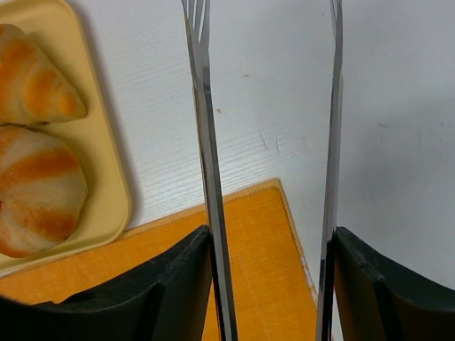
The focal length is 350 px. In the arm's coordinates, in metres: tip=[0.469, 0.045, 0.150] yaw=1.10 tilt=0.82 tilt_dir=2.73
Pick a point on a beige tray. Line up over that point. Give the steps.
Beige tray: pixel (44, 15)
Going straight down, the gripper lands at: (285, 202)
Offset right in the picture ≈ -0.206 m
Offset up in the picture ≈ 0.161 m
Picture right, in the arm's axes = (cos(yaw), sin(yaw)) = (cos(1.10), sin(1.10)) = (0.454, 0.891)
Picture up, in the arm's axes = (-sin(yaw), cos(yaw)) = (-0.891, 0.454)
Move = offset right × picture right + offset up × picture up = -0.206 × (0.454, 0.891) + 0.161 × (-0.891, 0.454) = (-0.237, -0.110) m
Target = tip + move = (0.469, 0.045) + (-0.237, -0.110) = (0.232, -0.065) m
Length of the move = √((-0.237)² + (-0.110)²) = 0.261 m
Already lined up (within 0.02 m)? 0.261 ≥ 0.02, so no
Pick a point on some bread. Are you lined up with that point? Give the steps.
Bread: pixel (39, 190)
Going straight down, the gripper lands at: (285, 202)
Offset right in the picture ≈ -0.185 m
Offset up in the picture ≈ 0.013 m
Picture right, in the arm's axes = (cos(yaw), sin(yaw)) = (cos(1.10), sin(1.10)) = (0.454, 0.891)
Picture up, in the arm's axes = (-sin(yaw), cos(yaw)) = (-0.891, 0.454)
Move = offset right × picture right + offset up × picture up = -0.185 × (0.454, 0.891) + 0.013 × (-0.891, 0.454) = (-0.096, -0.159) m
Target = tip + move = (0.469, 0.045) + (-0.096, -0.159) = (0.373, -0.114) m
Length of the move = √((-0.096)² + (-0.159)²) = 0.186 m
Lined up (within 0.02 m)? 0.186 ≥ 0.02, so no
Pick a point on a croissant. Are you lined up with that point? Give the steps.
Croissant: pixel (29, 91)
Going straight down, the gripper lands at: (285, 202)
Offset right in the picture ≈ -0.199 m
Offset up in the picture ≈ 0.091 m
Picture right, in the arm's axes = (cos(yaw), sin(yaw)) = (cos(1.10), sin(1.10)) = (0.454, 0.891)
Picture up, in the arm's axes = (-sin(yaw), cos(yaw)) = (-0.891, 0.454)
Move = offset right × picture right + offset up × picture up = -0.199 × (0.454, 0.891) + 0.091 × (-0.891, 0.454) = (-0.171, -0.136) m
Target = tip + move = (0.469, 0.045) + (-0.171, -0.136) = (0.298, -0.091) m
Length of the move = √((-0.171)² + (-0.136)²) = 0.218 m
Lined up (within 0.02 m)? 0.218 ≥ 0.02, so no
